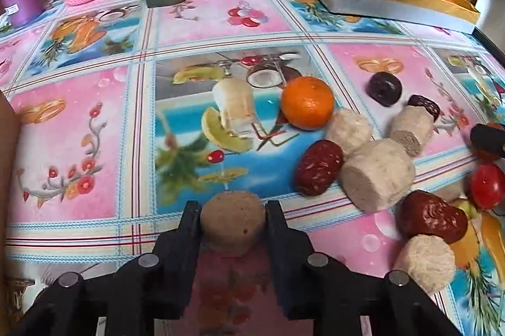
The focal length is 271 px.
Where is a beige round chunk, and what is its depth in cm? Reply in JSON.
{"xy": [233, 223], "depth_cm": 10.6}
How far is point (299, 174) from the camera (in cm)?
13.0
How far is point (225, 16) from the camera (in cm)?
25.5
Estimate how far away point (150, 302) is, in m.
0.07
